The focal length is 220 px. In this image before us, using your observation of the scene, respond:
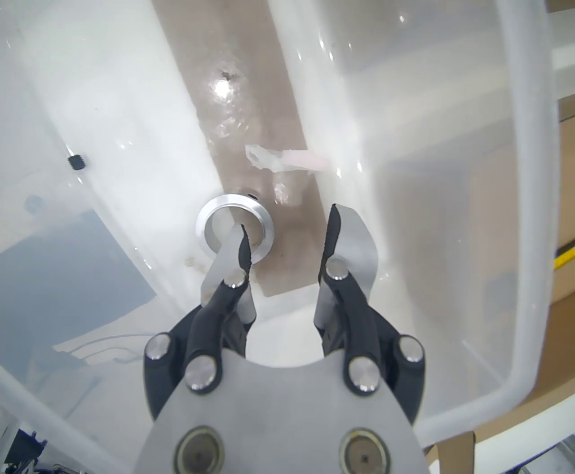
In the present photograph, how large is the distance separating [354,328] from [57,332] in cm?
25.4

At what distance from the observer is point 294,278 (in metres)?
0.17

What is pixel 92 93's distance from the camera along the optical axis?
0.375 ft

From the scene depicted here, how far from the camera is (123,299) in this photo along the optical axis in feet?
0.53

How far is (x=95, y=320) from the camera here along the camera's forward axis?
0.553 ft

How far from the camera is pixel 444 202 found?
0.498ft

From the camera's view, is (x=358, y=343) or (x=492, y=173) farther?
(x=492, y=173)

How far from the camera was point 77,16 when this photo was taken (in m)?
0.10

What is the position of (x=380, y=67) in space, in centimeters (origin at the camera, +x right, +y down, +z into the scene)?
(5.4, -9.3, 12.0)

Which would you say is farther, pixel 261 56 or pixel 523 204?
pixel 523 204

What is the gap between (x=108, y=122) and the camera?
0.395ft

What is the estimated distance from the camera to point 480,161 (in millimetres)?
143

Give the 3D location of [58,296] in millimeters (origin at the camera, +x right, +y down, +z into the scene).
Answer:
(-185, 54, 158)

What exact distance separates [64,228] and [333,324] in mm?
188

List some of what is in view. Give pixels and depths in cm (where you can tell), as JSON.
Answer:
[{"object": "silver metal ring", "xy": [234, 224]}, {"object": "tiny black screw", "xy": [77, 163], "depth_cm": 12.3}]

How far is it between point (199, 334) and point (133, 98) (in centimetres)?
13.4
